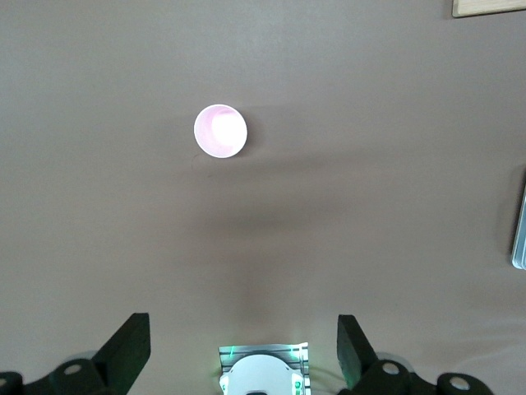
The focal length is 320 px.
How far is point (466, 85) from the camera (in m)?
0.50
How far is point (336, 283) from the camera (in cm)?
63.0
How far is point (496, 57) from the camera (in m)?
0.48
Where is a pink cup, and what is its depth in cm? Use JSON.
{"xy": [219, 127], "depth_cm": 51.9}
